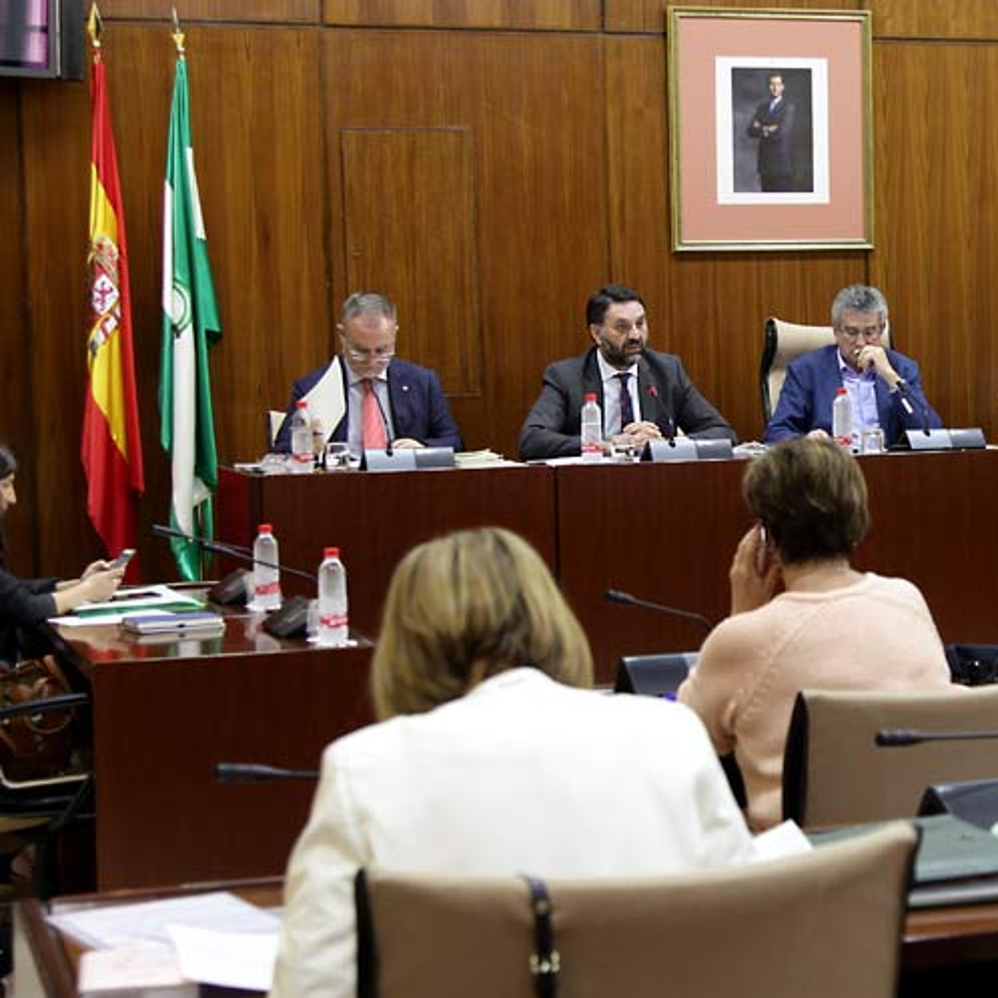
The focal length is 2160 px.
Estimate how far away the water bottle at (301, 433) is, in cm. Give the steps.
Edges: (302, 400), (303, 464)
Actual size ~ 17.0 cm
Size in the image = sqrt((303 - 302)**2 + (464 - 400)**2) = 64 px
Distance = focal length * actual size / size in the image = 2160 * 17.0 / 64 = 573.8 cm
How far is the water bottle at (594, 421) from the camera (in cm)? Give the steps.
Edges: (588, 392), (593, 459)
Actual size ~ 19.5 cm
Size in the image = sqrt((593 - 588)**2 + (459 - 392)**2) = 67 px
Distance = focal length * actual size / size in the image = 2160 * 19.5 / 67 = 628.7 cm
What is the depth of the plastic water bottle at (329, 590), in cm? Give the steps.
Edges: (336, 546), (331, 646)
Actual size ~ 22.1 cm
Size in the image = sqrt((336 - 331)**2 + (646 - 546)**2) = 100 px
Distance = focal length * actual size / size in the image = 2160 * 22.1 / 100 = 477.4 cm
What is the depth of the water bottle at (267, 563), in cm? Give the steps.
Edges: (269, 523), (264, 612)
Actual size ~ 22.1 cm
Size in the image = sqrt((269 - 264)**2 + (612 - 523)**2) = 89 px
Distance = focal length * actual size / size in the image = 2160 * 22.1 / 89 = 536.4 cm
